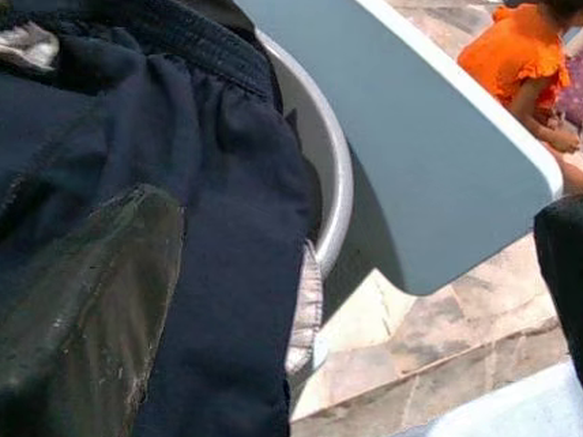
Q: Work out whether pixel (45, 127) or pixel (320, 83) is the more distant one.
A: pixel (320, 83)
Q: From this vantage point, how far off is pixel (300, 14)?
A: approximately 0.464 m
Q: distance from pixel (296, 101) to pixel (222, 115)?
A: approximately 0.096 m
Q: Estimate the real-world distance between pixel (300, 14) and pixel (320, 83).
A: approximately 0.061 m
